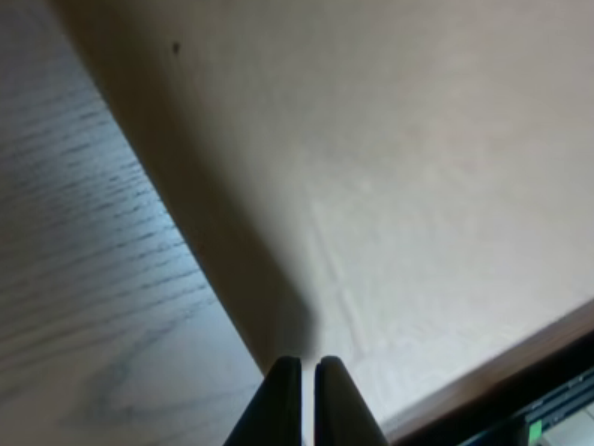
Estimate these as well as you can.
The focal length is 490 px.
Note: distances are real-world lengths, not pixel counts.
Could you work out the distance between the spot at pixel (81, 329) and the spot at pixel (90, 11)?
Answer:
About 124 mm
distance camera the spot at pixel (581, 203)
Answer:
About 109 mm
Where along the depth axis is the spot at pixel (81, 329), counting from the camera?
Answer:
About 201 mm
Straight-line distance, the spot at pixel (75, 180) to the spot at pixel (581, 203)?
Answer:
About 153 mm
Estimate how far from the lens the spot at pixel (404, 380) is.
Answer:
About 114 mm
